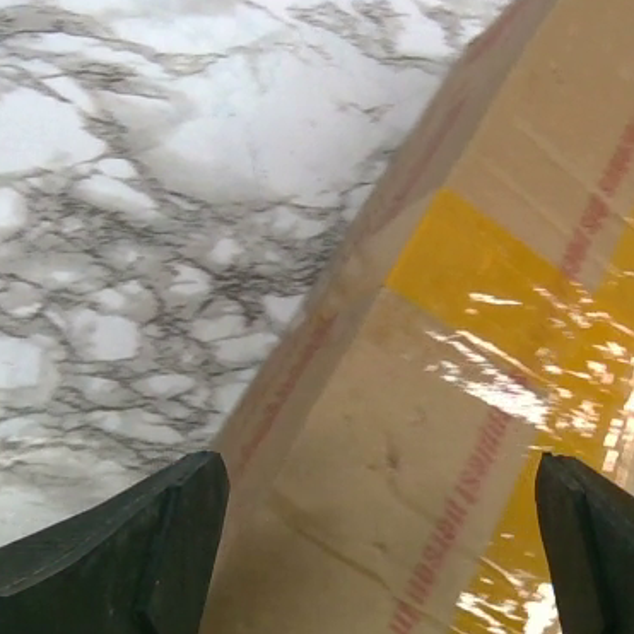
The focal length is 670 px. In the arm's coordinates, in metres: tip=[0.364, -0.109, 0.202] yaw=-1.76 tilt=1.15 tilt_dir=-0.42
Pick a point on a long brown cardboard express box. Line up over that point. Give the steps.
Long brown cardboard express box: pixel (504, 308)
Spot straight below the gripper: (314, 483)
Error right in the picture ≈ 0.064 m
Error up in the picture ≈ 0.060 m
Picture right, in the arm's axes = (cos(yaw), sin(yaw)) = (cos(-1.76), sin(-1.76)) = (-0.188, -0.982)
Picture up, in the arm's axes = (-sin(yaw), cos(yaw)) = (0.982, -0.188)
Move = error right × picture right + error up × picture up = 0.064 × (-0.188, -0.982) + 0.060 × (0.982, -0.188) = (0.047, -0.074) m
New position = tip + move = (0.364, -0.109) + (0.047, -0.074) = (0.411, -0.183) m
Distance to move = √(0.047² + (-0.074)²) = 0.088 m
Lined up to begin with (within 0.02 m)? 0.088 ≥ 0.02, so no
